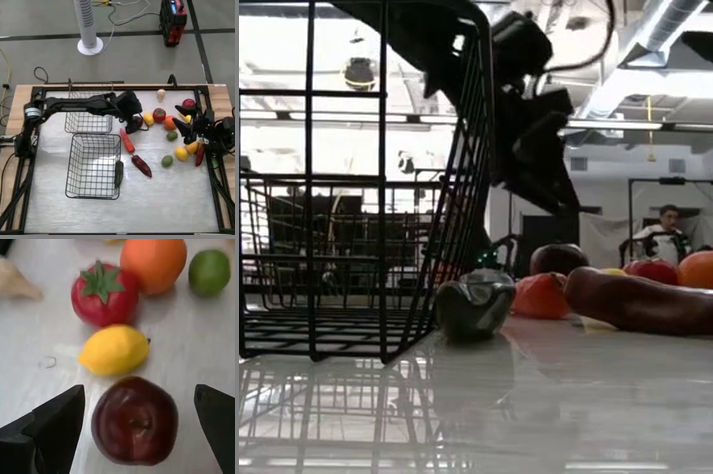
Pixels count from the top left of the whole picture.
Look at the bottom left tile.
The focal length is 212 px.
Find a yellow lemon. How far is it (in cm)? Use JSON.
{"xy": [113, 350], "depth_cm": 19.6}
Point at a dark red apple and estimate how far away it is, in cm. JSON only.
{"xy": [134, 420], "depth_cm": 14.2}
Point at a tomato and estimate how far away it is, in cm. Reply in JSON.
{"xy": [104, 294], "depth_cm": 20.0}
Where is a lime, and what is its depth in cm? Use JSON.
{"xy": [209, 271], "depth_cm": 23.3}
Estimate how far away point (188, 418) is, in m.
0.213
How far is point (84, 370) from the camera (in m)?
0.238
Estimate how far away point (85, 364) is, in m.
0.209
